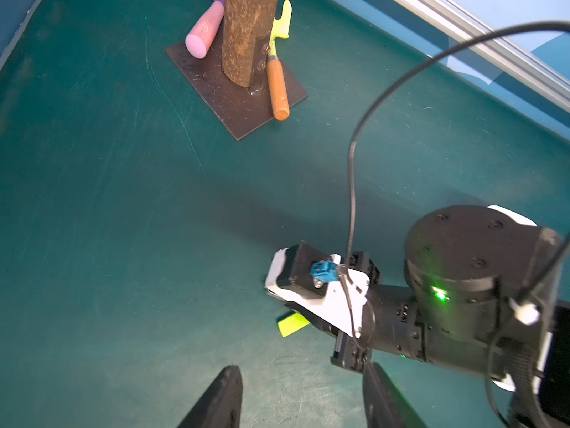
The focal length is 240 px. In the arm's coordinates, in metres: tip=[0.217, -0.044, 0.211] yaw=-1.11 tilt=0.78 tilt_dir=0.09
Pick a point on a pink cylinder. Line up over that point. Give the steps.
Pink cylinder: pixel (200, 37)
Going straight down, the gripper lands at: (247, 310)
Error right in the picture: about -0.077 m
Error up in the picture: about 0.302 m
Picture right, in the arm's axes = (cos(yaw), sin(yaw)) = (cos(-1.11), sin(-1.11)) = (0.445, -0.896)
Picture up, in the arm's axes = (-sin(yaw), cos(yaw)) = (0.896, 0.445)
Move = error right * picture right + error up * picture up = -0.077 * (0.445, -0.896) + 0.302 * (0.896, 0.445) = (0.236, 0.203) m
New position = tip + move = (0.217, -0.044) + (0.236, 0.203) = (0.453, 0.159) m
Length of the move = sqrt(0.236^2 + 0.203^2) = 0.311 m
Lined up before moving (within 0.02 m)? 0.311 >= 0.02, so no
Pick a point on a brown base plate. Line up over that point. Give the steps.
Brown base plate: pixel (242, 109)
Going straight down, the gripper lands at: (247, 310)
Error right in the picture: about -0.019 m
Error up in the picture: about 0.244 m
Picture right, in the arm's axes = (cos(yaw), sin(yaw)) = (cos(-1.11), sin(-1.11)) = (0.445, -0.896)
Picture up, in the arm's axes = (-sin(yaw), cos(yaw)) = (0.896, 0.445)
Move = error right * picture right + error up * picture up = -0.019 * (0.445, -0.896) + 0.244 * (0.896, 0.445) = (0.210, 0.126) m
New position = tip + move = (0.217, -0.044) + (0.210, 0.126) = (0.427, 0.082) m
Length of the move = sqrt(0.210^2 + 0.126^2) = 0.245 m
Lined up before moving (within 0.02 m)? 0.245 >= 0.02, so no
